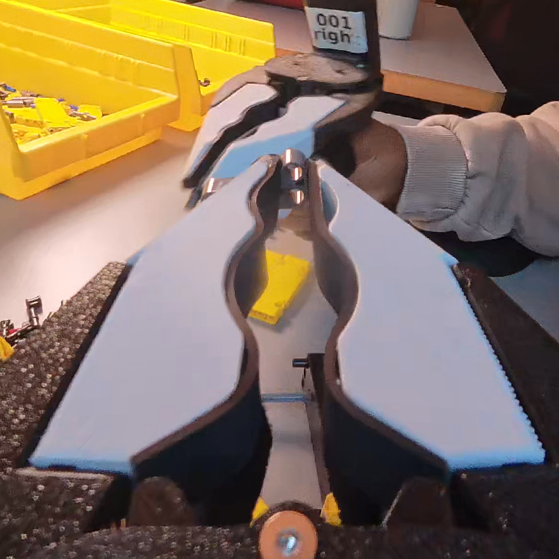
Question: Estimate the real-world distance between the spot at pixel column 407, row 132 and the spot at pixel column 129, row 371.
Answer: 0.323 metres

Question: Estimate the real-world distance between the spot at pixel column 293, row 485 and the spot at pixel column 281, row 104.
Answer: 0.208 metres

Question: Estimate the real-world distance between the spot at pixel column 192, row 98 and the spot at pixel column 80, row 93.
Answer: 0.139 metres

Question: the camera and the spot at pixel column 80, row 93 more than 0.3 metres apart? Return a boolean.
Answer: True

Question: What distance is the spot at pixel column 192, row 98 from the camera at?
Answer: 0.548 metres

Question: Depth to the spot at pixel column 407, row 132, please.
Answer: 0.355 metres

